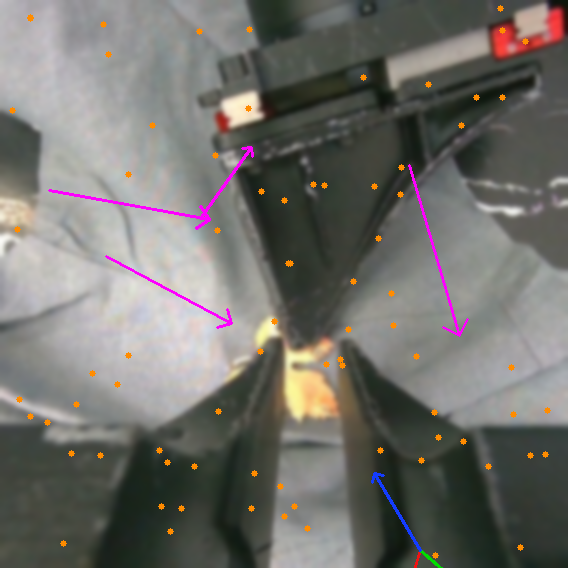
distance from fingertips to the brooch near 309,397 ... 4.1 cm
